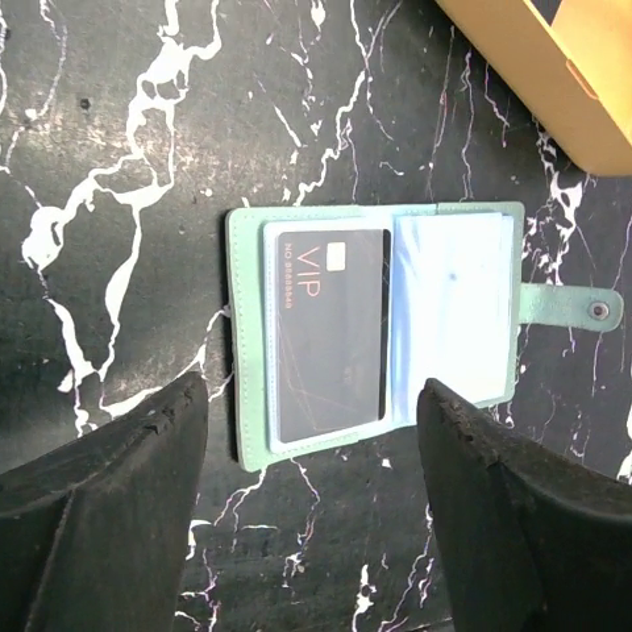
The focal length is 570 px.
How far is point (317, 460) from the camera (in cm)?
25.3
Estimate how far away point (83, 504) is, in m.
0.07
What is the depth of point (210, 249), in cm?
21.2
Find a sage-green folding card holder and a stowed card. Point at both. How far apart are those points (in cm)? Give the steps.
Sage-green folding card holder: at (564, 306), depth: about 29.5 cm
Stowed card: at (327, 257), depth: about 22.7 cm
Difference in the image plane: about 12.5 cm
Depth difference = 29.5 - 22.7 = 6.8 cm
Straight-line distance = sqrt(difference in the image plane^2 + depth difference^2) = sqrt(12.5^2 + 6.8^2) = 14.2 cm
